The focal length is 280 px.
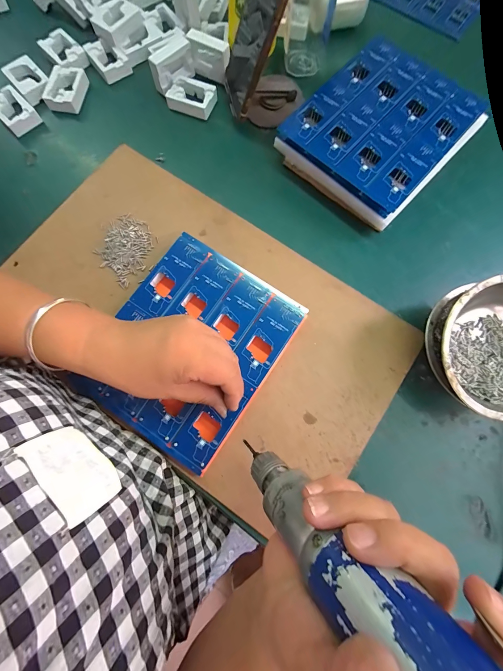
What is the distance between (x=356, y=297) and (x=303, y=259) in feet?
0.240

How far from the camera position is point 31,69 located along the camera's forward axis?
37.1cm

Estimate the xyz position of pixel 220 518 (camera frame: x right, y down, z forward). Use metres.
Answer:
(-0.037, 0.213, 0.328)

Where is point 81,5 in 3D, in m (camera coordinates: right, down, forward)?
(-0.232, -0.451, 0.385)

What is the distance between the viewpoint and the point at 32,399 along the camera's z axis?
0.191 meters

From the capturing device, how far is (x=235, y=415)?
0.271 metres

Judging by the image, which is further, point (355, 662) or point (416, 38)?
point (416, 38)

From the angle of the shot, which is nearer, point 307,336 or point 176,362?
point 176,362

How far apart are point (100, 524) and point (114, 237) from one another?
0.926 ft

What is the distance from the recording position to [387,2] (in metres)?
0.415

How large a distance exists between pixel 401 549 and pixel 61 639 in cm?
16.1

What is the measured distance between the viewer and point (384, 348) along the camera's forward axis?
0.993 ft

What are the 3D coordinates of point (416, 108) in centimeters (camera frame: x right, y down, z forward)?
(18.7, -25.8, 32.0)

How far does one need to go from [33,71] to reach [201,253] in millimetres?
352

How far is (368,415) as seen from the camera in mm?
289

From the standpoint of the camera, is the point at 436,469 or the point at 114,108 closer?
the point at 436,469

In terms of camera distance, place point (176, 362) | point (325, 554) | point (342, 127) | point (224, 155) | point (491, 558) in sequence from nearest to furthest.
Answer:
1. point (325, 554)
2. point (176, 362)
3. point (491, 558)
4. point (342, 127)
5. point (224, 155)

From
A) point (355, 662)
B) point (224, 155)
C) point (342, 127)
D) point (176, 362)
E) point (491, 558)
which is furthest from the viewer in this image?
point (224, 155)

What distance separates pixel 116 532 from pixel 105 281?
0.807ft

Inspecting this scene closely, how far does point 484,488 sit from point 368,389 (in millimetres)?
144

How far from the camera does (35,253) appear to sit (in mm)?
324

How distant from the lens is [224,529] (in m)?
0.319

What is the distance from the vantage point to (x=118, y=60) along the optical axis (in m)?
0.375
